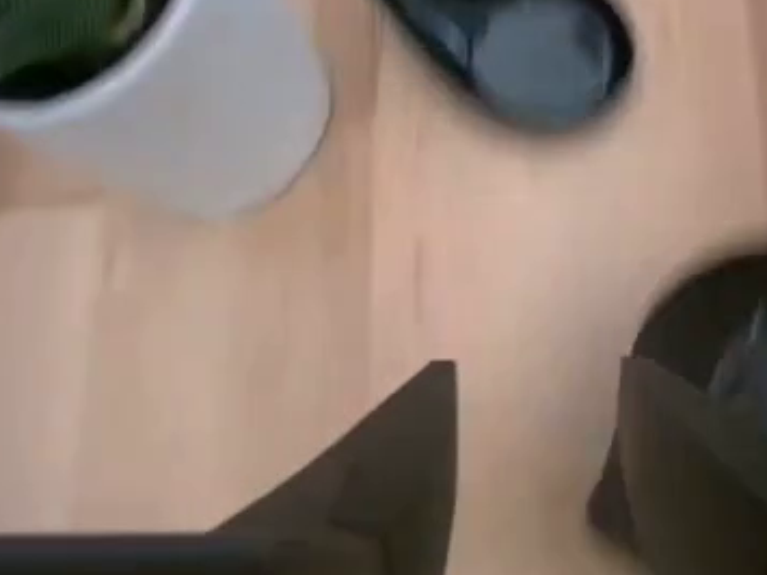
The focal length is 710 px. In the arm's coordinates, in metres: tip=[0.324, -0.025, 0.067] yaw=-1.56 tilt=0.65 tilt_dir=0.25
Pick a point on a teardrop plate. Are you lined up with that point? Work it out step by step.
Teardrop plate: pixel (504, 35)
Going straight down, the gripper lands at: (574, 420)
Error right in the image ≈ -0.015 m
Error up in the image ≈ 0.106 m
Image right, in the arm's axes = (cos(yaw), sin(yaw)) = (cos(-1.56), sin(-1.56)) = (0.011, -1.000)
Image up, in the arm's axes = (-sin(yaw), cos(yaw)) = (1.000, 0.011)
Move = error right · image right + error up · image up = -0.015 · (0.011, -1.000) + 0.106 · (1.000, 0.011) = (0.106, 0.016) m
Target = tip + move = (0.324, -0.025) + (0.106, 0.016) = (0.430, -0.009) m
Distance to move = √(0.106² + 0.016²) = 0.107 m
Lined up (within 0.02 m)? 0.107 ≥ 0.02, so no
